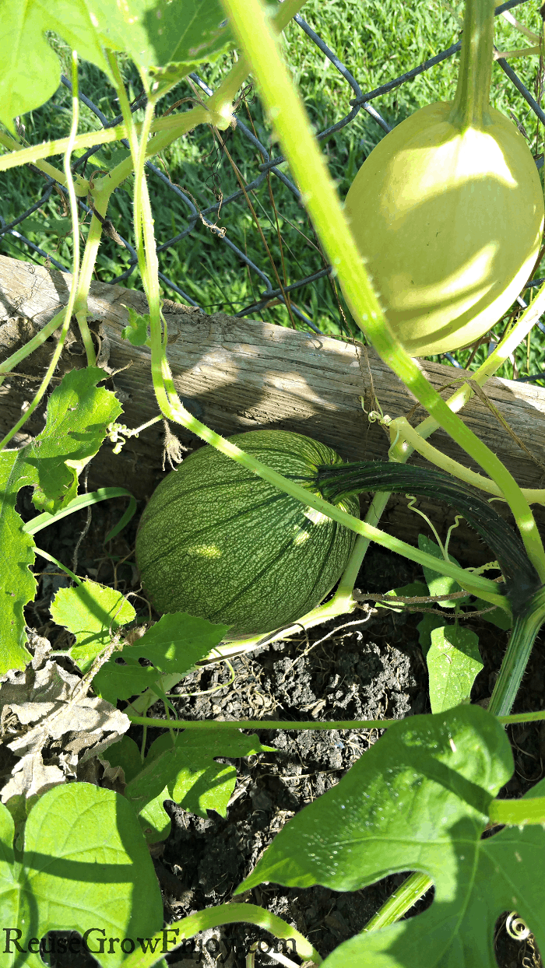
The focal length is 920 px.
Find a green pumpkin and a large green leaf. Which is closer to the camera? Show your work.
Green pumpkin: at (243, 536), depth: about 70.8 cm
Large green leaf: at (68, 436), depth: about 61.4 cm
Compare the depths: 61.4 < 70.8
Closer: large green leaf
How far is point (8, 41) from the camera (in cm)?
46.3
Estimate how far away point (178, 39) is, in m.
0.46
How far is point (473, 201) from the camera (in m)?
0.54
